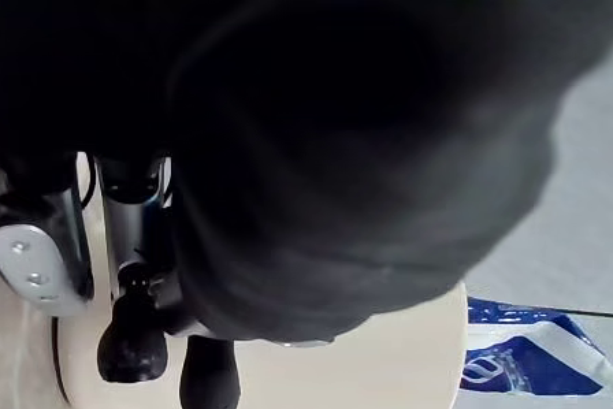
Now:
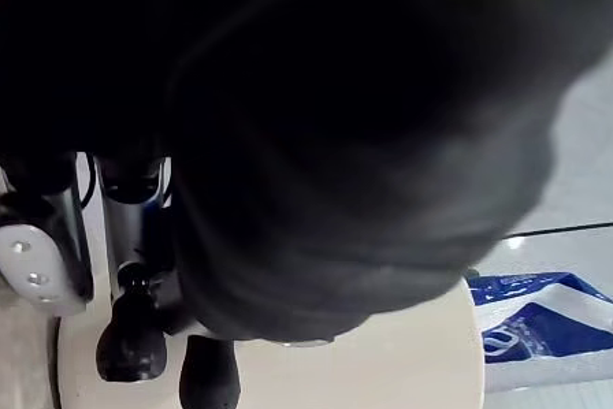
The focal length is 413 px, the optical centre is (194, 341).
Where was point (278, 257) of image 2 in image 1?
on the gripper
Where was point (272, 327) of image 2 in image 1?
on the gripper
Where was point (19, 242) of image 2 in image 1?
on the gripper
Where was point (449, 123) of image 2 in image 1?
on the gripper
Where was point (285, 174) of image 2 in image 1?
on the gripper
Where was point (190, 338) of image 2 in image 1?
on the gripper
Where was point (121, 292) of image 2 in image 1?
on the gripper
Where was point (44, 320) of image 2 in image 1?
hidden
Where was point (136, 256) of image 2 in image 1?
on the gripper
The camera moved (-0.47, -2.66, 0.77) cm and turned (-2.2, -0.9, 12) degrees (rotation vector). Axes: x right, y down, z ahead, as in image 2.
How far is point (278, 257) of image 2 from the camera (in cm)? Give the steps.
Same point in image 1: it moves with the camera, so can't triangulate
Depth ≈ 7.0 cm
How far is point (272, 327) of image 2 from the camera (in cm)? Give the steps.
Same point in image 1: it moves with the camera, so can't triangulate
Depth ≈ 8.7 cm
